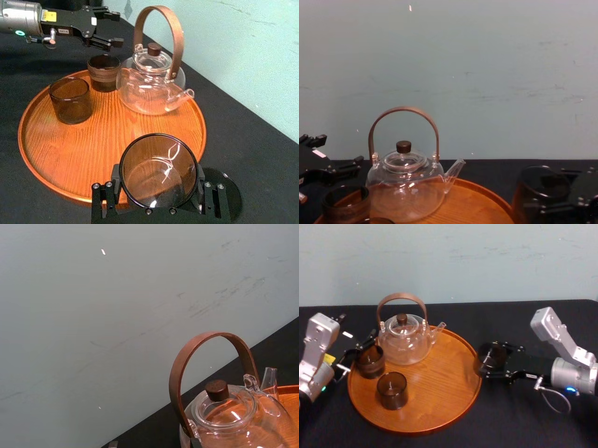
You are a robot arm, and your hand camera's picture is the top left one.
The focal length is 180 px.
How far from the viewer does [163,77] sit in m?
0.329

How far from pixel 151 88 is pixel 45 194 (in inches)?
8.93

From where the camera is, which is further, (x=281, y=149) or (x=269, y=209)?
(x=281, y=149)

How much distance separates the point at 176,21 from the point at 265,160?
0.282 metres

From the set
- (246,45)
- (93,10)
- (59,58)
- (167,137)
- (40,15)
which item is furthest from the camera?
(59,58)

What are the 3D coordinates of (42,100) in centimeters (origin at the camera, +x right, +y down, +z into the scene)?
(-21.8, -2.8, 36.7)

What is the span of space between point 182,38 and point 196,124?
6.63 inches

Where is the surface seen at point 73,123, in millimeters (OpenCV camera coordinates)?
(-139, 15, 330)

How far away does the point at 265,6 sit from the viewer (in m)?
0.354

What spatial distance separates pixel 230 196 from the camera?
22.7 centimetres

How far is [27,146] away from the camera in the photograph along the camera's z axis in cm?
28.5

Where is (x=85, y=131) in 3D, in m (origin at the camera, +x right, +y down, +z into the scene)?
(-0.115, 0.030, 0.325)

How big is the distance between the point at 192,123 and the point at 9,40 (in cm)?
59.1

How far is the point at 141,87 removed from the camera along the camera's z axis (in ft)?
1.103

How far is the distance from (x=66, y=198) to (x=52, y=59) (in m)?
0.398

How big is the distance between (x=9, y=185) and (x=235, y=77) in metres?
0.487

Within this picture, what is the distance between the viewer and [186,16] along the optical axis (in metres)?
0.527

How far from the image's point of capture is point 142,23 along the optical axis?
35.0 cm

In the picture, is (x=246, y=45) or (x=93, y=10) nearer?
(x=93, y=10)

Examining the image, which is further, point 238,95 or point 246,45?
point 238,95

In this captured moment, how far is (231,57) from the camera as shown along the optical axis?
0.444m

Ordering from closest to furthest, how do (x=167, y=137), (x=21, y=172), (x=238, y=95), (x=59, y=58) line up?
(x=167, y=137), (x=21, y=172), (x=238, y=95), (x=59, y=58)

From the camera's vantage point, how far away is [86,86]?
332mm
